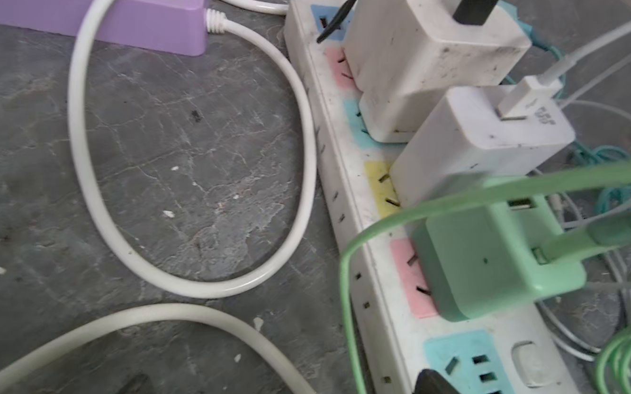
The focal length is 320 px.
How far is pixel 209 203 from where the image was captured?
16.7 centimetres

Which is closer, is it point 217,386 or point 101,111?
point 217,386

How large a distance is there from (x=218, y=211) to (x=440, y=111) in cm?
11.3

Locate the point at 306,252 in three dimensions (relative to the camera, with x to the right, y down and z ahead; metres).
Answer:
(-0.006, 0.028, 0.169)

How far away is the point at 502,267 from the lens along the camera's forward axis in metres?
0.109

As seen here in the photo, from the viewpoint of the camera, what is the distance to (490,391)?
0.128 m

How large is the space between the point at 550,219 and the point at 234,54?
0.673 ft

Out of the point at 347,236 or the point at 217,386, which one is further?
the point at 347,236

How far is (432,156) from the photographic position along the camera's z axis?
13.7 centimetres

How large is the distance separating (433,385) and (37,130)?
21.1cm

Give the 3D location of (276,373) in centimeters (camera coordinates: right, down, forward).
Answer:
(-1.8, 7.3, 13.6)

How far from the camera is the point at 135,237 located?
0.147 m

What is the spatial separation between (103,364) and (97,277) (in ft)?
0.117

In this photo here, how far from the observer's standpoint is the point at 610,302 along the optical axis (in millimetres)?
211

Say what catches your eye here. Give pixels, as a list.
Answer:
- white cable (274, 362)

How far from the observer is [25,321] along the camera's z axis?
0.117m

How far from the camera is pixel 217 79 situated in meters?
0.211

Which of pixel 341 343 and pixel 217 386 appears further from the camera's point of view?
pixel 341 343
